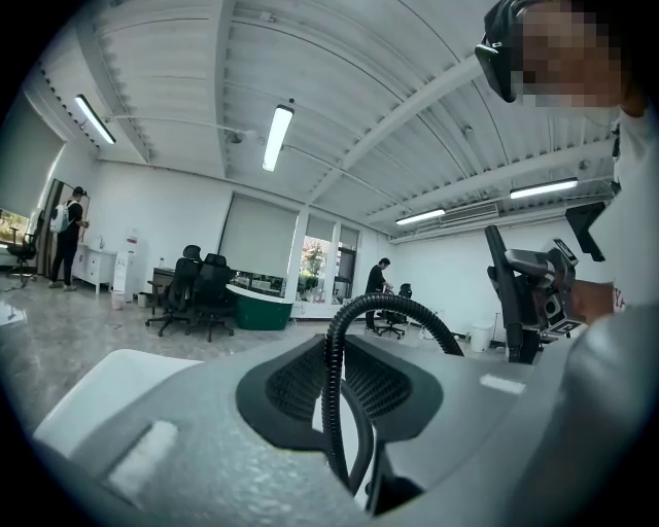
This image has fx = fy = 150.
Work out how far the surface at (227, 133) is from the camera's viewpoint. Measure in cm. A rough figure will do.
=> 149 centimetres.
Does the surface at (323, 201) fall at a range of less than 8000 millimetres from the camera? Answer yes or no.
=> Yes.
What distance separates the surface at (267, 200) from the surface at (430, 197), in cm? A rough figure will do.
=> 331 centimetres.
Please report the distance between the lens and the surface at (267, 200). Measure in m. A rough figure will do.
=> 3.11 metres.
